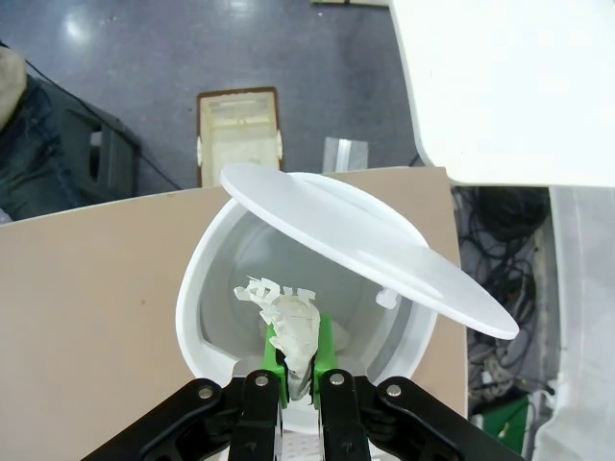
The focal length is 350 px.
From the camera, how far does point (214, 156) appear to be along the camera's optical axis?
1.085 m

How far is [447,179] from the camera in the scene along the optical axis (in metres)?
0.325

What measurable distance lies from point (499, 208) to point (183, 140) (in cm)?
119.0

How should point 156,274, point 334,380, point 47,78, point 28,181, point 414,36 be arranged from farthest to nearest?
point 47,78, point 28,181, point 414,36, point 156,274, point 334,380

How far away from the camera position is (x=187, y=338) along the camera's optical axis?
16.7 centimetres

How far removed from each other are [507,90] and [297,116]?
953 millimetres

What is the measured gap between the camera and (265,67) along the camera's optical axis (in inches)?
48.05

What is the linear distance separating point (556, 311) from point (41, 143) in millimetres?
1769

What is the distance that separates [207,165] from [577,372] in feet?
5.281

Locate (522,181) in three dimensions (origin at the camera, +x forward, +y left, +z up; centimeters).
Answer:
(34.0, -24.2, 6.4)

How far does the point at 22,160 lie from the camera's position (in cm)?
47.9

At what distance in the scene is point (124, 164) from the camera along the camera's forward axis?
39.64 inches

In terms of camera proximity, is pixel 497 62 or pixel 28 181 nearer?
pixel 497 62

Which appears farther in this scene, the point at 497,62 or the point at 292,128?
the point at 292,128

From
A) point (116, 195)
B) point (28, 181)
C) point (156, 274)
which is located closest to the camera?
point (156, 274)

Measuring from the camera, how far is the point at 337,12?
126.5cm

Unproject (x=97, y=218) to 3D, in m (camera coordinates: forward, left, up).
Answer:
(0.293, 0.201, 0.019)

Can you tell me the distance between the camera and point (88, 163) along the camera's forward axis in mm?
808

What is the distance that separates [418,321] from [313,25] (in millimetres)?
1410

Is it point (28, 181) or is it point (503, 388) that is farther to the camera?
point (503, 388)

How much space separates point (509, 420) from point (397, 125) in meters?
1.210

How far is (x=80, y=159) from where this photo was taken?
2.493 ft

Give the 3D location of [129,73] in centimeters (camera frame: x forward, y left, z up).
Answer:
(116.1, 71.2, 66.0)
